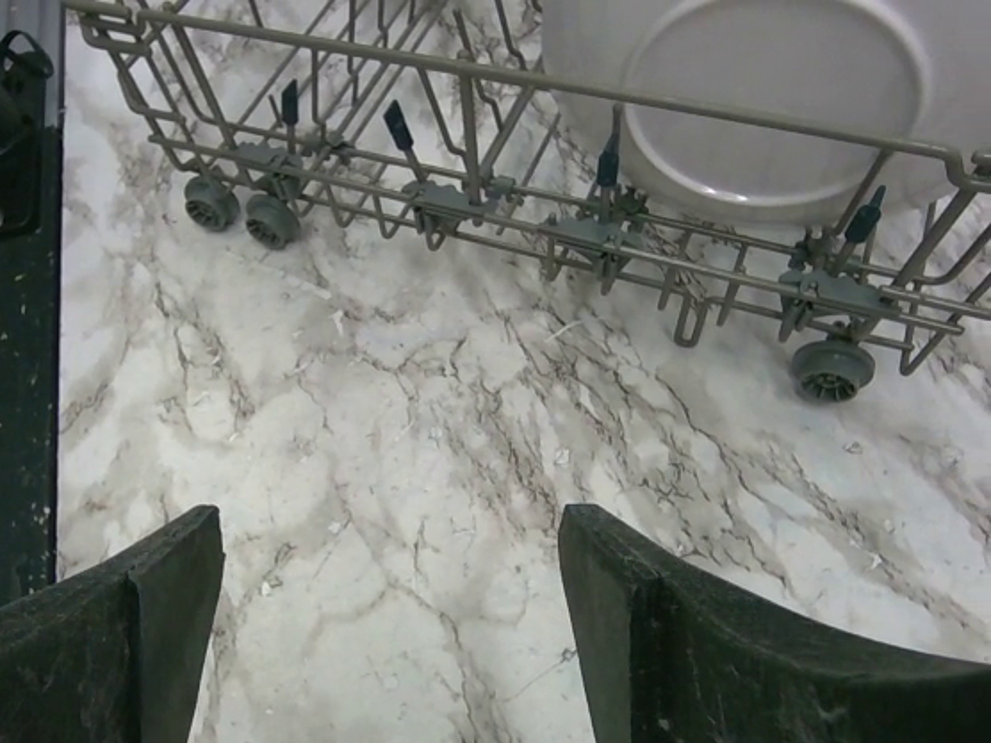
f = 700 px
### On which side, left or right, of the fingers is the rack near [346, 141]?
left

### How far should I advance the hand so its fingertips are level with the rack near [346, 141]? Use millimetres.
~344 mm

